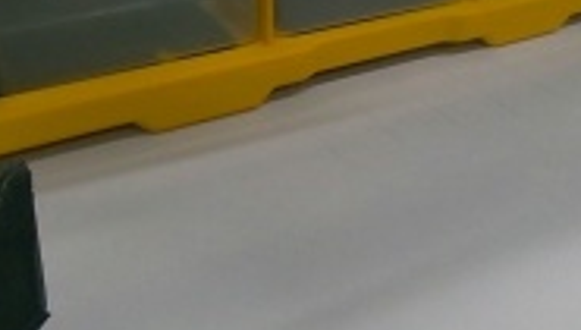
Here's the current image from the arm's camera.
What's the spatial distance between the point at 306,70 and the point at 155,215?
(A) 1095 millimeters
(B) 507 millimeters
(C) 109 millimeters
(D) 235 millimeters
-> (C)
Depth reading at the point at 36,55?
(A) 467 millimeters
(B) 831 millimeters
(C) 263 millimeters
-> (C)
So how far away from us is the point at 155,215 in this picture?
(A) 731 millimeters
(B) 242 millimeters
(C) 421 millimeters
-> (B)
